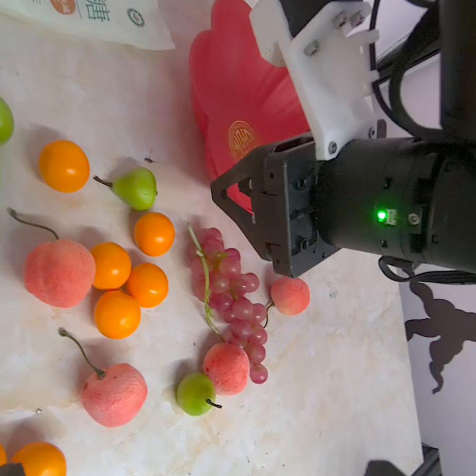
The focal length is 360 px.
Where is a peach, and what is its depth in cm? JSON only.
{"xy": [226, 362], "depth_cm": 30.2}
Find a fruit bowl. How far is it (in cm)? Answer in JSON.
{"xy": [248, 110], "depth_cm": 42.3}
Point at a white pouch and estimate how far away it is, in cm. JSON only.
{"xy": [99, 9], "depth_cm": 29.0}
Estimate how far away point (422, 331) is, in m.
0.716
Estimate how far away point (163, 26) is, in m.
0.337
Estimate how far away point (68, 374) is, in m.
0.243
